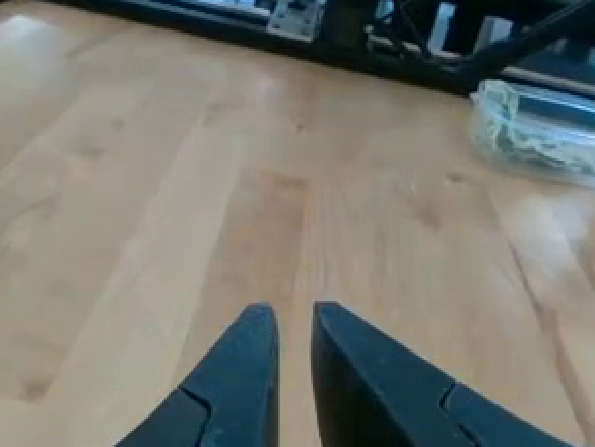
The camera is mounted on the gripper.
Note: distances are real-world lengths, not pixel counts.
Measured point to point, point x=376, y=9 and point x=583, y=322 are 44.8 centimeters apart.
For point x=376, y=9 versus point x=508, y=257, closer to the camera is point x=508, y=257.
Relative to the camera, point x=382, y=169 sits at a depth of 53.8 centimeters.
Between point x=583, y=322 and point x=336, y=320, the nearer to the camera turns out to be point x=336, y=320.
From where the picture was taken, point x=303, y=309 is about 35.8 centimeters away.
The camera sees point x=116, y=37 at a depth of 67.7 centimeters.
